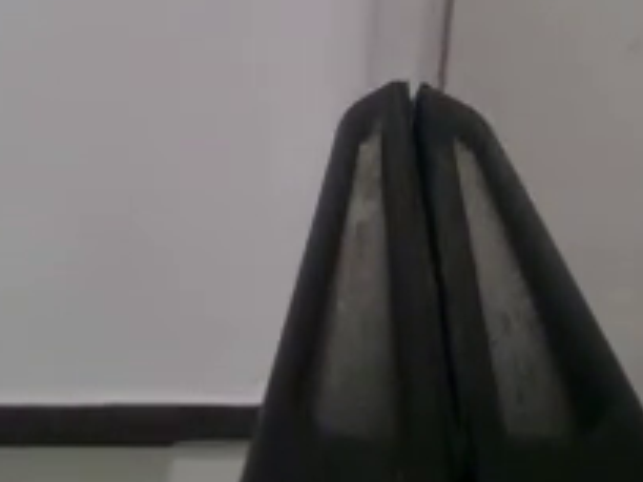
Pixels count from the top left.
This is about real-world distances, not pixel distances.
> Please give distance of pixel (67, 348) from pixel (184, 171).
About 24.5cm
> Which one is closer to the lens, pixel (184, 171) or pixel (600, 4), in this image?
Pixel (600, 4)
> the depth at pixel (29, 177)?
About 79.8cm
> Depth of pixel (146, 266) from the viewer?
About 87.0cm
> Does pixel (67, 348) fall at a range of less than 50cm from the camera? Reply YES or NO.
NO
> Tell me which of pixel (209, 70) and pixel (102, 461) sits nearer to the lens.
Pixel (209, 70)
